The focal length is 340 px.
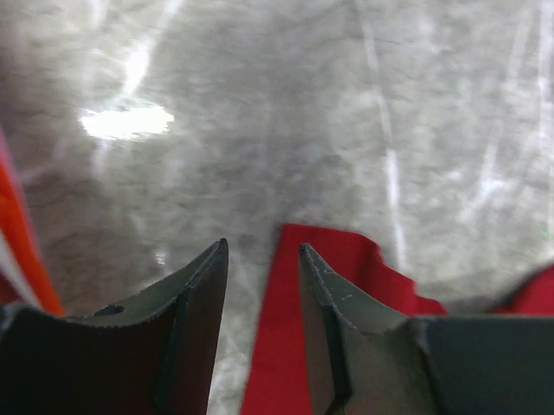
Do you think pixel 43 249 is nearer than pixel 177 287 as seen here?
No

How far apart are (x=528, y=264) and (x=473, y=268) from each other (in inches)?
1.71

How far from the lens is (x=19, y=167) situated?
0.142 metres

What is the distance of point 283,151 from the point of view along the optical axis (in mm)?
164

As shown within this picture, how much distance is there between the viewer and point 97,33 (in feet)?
0.439

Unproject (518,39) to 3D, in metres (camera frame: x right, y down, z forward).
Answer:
(0.125, -0.088, 0.173)

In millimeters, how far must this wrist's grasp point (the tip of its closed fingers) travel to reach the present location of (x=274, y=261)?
33

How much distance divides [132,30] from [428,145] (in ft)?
0.497

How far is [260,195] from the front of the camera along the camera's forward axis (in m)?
0.168

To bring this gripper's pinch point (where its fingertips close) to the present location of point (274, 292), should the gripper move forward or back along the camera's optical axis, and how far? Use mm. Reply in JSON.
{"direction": "forward", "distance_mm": 37}

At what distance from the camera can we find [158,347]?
0.212ft

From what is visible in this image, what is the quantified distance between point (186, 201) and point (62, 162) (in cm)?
5.4

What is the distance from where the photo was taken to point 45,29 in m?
0.130

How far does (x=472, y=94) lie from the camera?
17.7cm

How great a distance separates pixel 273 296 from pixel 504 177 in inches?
5.96

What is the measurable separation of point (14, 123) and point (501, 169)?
24.5cm

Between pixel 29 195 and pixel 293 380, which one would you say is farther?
pixel 293 380

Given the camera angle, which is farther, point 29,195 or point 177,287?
point 29,195

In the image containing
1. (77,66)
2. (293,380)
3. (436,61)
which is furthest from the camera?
(293,380)

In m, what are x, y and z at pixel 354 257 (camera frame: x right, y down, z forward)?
(0.044, 0.026, 0.188)

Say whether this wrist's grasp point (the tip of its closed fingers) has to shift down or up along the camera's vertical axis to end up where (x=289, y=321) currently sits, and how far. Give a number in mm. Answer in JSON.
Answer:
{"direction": "down", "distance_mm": 46}

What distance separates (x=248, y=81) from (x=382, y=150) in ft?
0.249

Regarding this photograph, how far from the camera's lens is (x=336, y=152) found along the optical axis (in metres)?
0.170

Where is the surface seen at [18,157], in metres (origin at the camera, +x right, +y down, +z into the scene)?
(-0.108, -0.022, 0.140)

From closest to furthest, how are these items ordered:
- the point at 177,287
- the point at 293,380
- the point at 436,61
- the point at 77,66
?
the point at 177,287, the point at 77,66, the point at 436,61, the point at 293,380

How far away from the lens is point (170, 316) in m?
0.073

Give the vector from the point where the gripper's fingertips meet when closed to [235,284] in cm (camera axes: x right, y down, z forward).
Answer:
(-1.5, 2.2, 3.0)
